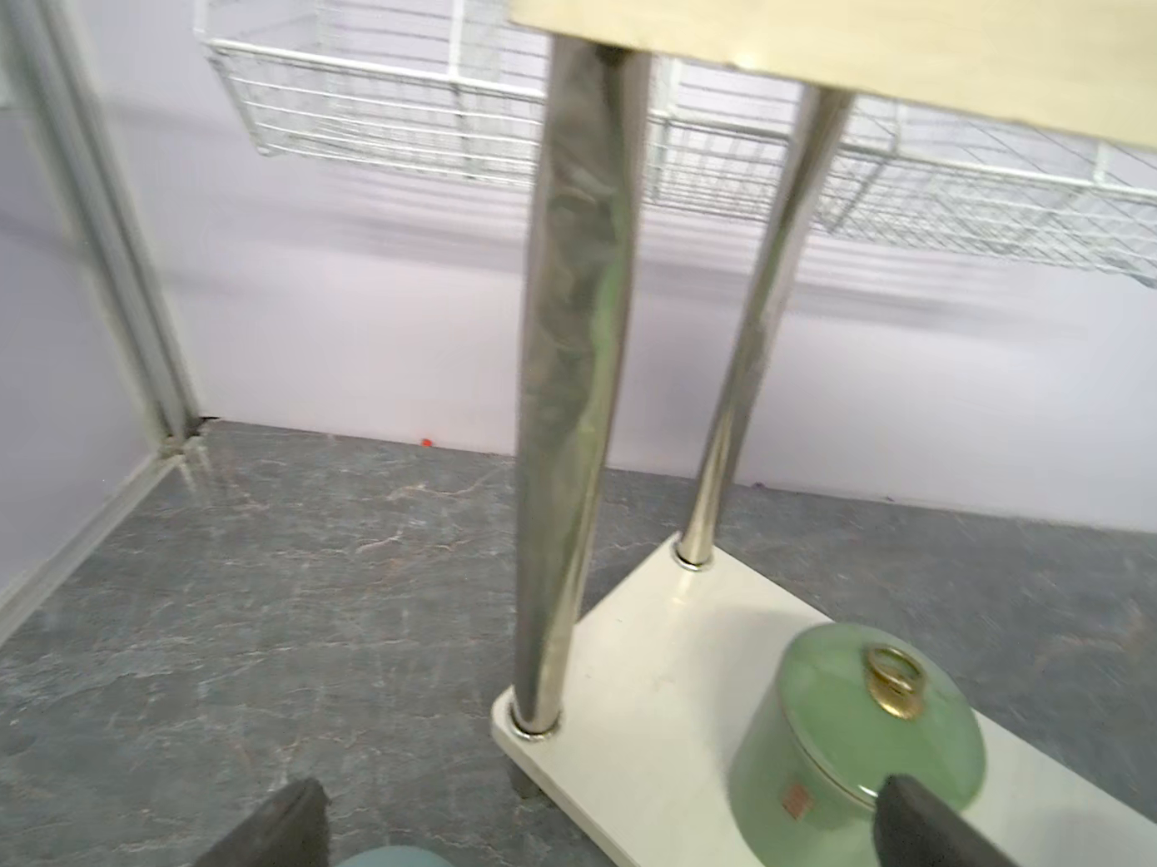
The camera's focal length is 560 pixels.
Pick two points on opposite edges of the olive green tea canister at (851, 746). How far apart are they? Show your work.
Real size ≈ 11.2 cm
Opposite edges: (743, 841), (941, 669)
Apparent size = √((941 - 743)² + (841 - 669)²) = 262 px
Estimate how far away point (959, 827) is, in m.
0.078
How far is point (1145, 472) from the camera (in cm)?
58.9
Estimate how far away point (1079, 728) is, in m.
0.407
